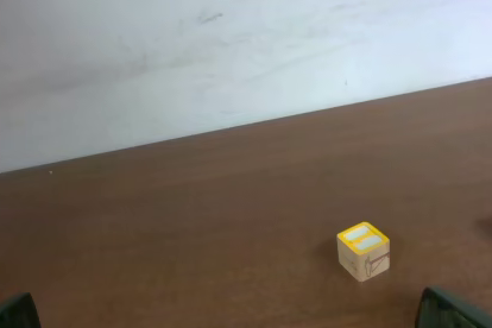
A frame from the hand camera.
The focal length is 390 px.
* **side offset the yellow-bordered block:** 0.104 meters right
* **the yellow-bordered block z-depth:** 0.302 meters
